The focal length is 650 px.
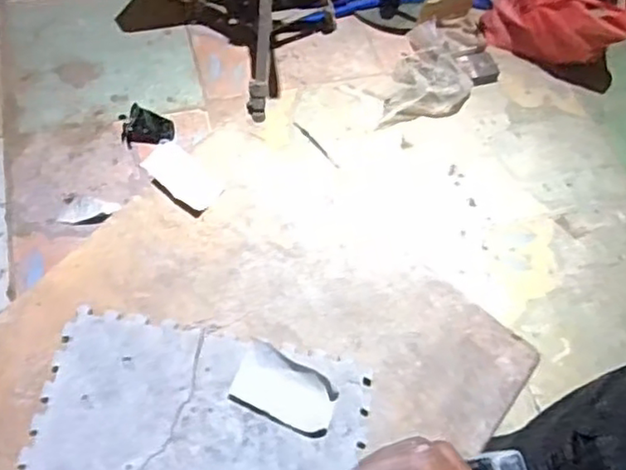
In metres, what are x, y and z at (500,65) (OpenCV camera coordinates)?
(0.405, -0.376, 1.422)

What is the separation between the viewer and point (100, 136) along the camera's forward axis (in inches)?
48.79

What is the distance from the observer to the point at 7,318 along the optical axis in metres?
0.67

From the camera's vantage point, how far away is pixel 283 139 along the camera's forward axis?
1.29m

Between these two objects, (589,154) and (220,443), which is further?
(589,154)

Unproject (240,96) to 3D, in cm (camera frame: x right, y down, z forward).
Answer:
(-15.5, -29.1, 132.5)

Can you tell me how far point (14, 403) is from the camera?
629mm

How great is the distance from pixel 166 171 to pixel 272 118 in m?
0.59

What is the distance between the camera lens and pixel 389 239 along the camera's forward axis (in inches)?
50.73

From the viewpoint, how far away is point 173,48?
1.36 meters

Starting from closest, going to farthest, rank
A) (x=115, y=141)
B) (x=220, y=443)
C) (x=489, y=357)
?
(x=220, y=443) → (x=489, y=357) → (x=115, y=141)

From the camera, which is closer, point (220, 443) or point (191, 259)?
point (220, 443)

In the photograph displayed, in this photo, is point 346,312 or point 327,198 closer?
point 346,312

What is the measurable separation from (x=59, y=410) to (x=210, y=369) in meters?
0.14

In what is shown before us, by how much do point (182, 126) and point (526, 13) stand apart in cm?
75.3

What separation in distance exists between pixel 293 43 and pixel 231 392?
3.189 ft

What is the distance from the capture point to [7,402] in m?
0.63

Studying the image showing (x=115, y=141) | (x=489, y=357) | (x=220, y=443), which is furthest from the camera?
(x=115, y=141)

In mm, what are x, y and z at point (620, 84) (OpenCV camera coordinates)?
(683, -344, 1483)

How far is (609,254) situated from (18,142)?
3.675 ft

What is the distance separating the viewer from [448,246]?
4.182 ft

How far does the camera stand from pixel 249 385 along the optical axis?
0.64 metres

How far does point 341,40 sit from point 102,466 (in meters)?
1.07
